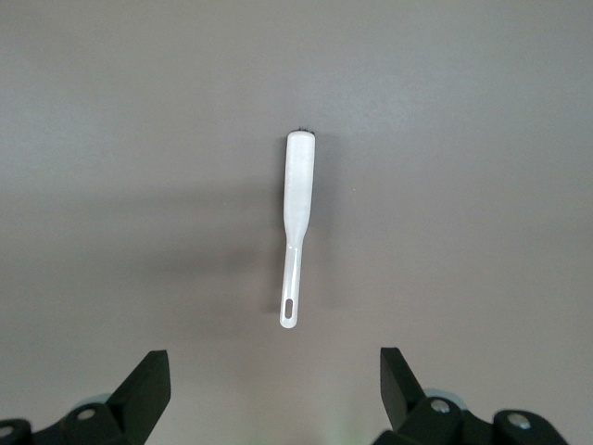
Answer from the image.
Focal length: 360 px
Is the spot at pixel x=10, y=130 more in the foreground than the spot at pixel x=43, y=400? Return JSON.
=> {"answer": true}
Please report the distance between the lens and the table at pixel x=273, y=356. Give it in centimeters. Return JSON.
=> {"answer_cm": 61.6}
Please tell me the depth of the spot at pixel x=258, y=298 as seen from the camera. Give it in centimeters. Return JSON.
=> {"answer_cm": 59.2}
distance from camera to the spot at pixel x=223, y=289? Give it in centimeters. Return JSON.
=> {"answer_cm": 59.1}
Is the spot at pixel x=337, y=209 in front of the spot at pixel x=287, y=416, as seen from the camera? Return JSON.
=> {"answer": true}
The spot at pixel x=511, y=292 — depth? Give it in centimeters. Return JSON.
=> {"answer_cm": 57.8}
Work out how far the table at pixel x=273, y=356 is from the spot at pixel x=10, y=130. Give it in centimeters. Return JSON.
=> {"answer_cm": 54.8}
